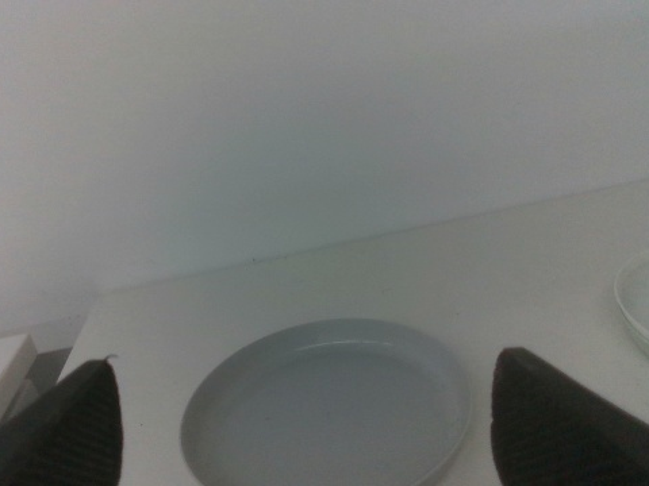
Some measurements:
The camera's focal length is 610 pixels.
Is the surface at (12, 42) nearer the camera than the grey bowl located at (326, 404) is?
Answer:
no
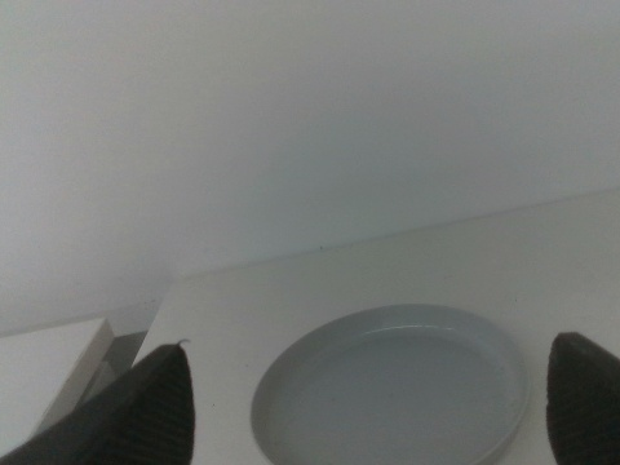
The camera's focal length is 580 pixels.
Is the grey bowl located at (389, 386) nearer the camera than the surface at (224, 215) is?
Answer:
yes
